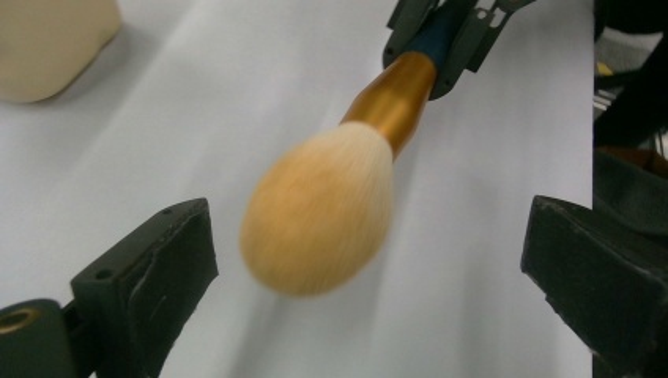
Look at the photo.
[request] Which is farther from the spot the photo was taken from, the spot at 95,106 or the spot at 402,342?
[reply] the spot at 95,106
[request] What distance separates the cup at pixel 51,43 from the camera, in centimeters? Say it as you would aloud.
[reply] sixteen centimetres
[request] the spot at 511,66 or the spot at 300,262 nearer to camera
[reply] the spot at 300,262
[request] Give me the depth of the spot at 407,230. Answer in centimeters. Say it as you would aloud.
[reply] eighteen centimetres
